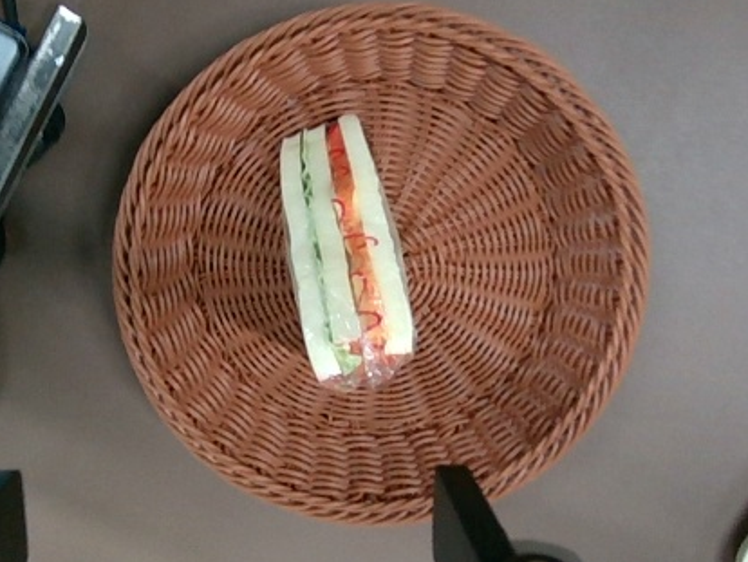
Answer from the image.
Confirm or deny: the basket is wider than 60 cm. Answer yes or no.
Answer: No.
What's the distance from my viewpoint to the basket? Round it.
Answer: ~41 cm.
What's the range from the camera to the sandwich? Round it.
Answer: ~34 cm.
